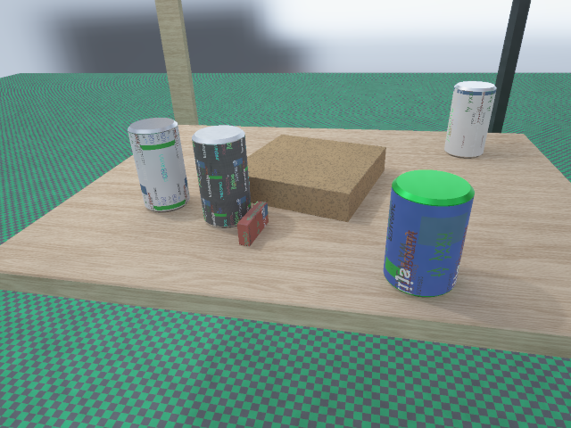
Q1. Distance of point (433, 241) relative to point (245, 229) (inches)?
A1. ~8.5in

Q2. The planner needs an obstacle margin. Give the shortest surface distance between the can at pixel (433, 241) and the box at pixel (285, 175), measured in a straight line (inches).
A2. ~3.8in

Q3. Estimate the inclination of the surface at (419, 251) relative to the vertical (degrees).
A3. ~0°

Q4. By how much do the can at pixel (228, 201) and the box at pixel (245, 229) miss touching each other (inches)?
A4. ~0.5in

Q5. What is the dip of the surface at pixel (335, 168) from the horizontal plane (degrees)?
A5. ~0°

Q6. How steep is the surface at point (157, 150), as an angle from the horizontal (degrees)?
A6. ~90°

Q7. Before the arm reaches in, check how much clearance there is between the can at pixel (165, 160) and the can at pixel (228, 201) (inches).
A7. ~1.7in

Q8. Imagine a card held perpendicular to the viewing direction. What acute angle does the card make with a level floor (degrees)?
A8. ~61°

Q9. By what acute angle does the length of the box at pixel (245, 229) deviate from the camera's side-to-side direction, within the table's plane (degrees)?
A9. ~70°

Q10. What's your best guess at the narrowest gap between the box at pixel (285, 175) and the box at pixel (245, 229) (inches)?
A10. ~1.6in

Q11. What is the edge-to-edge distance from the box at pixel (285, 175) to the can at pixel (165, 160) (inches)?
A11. ~2.1in

